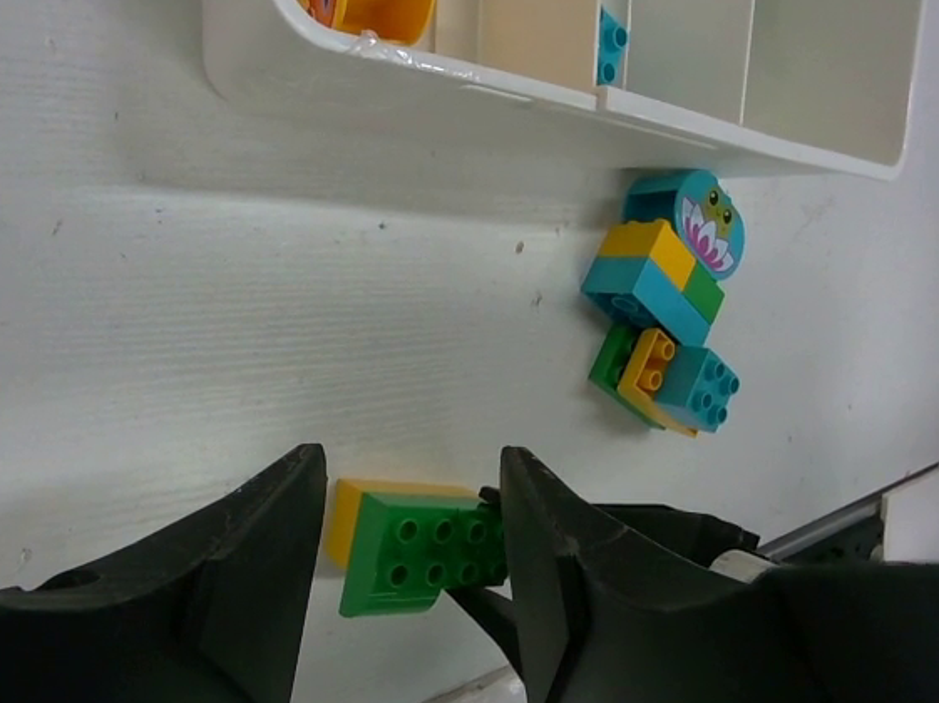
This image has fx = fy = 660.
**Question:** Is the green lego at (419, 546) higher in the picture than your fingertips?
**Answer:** no

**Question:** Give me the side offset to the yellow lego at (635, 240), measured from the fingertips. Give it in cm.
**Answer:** right by 9.5 centimetres

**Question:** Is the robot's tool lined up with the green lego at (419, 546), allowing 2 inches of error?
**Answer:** no

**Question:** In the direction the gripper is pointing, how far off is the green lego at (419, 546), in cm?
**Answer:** 2.2 centimetres

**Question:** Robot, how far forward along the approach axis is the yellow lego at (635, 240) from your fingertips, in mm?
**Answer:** 165 millimetres

